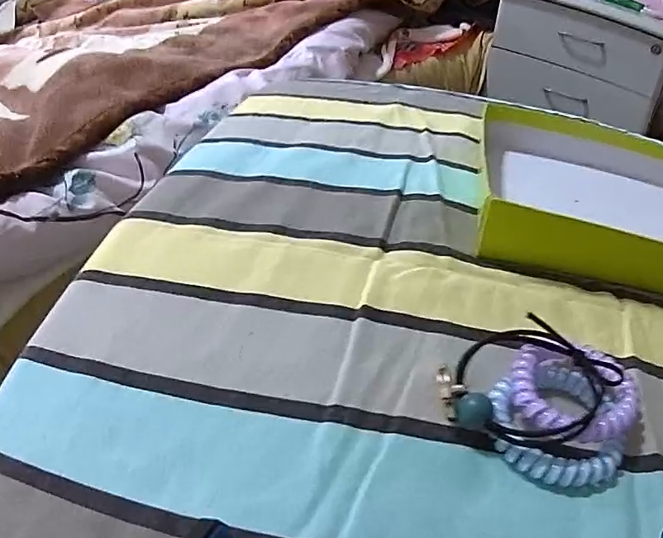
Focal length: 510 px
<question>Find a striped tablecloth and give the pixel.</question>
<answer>(288, 386)</answer>
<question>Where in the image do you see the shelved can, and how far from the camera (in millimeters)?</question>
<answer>no shelved can visible</answer>
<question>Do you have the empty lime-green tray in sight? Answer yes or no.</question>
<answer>yes</answer>
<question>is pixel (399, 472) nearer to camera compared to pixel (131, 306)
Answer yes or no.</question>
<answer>yes</answer>
